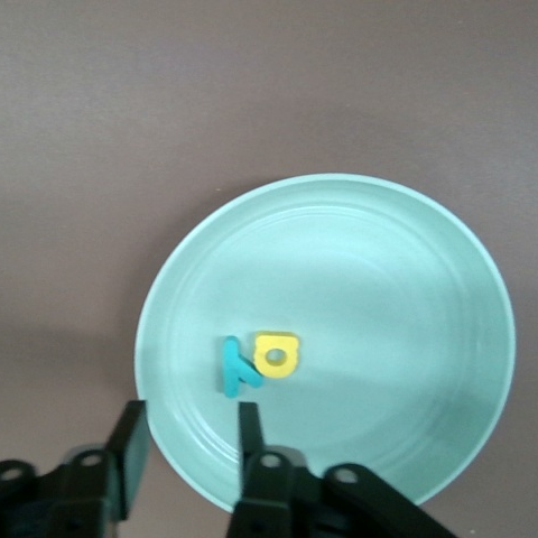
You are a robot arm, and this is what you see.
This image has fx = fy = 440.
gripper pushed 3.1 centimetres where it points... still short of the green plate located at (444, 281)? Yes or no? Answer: Yes
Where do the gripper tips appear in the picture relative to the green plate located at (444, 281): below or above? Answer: Below
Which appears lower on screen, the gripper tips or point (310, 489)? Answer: Point (310, 489)
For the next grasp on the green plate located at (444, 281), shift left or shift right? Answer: Right
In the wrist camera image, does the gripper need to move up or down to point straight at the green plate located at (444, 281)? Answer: Up
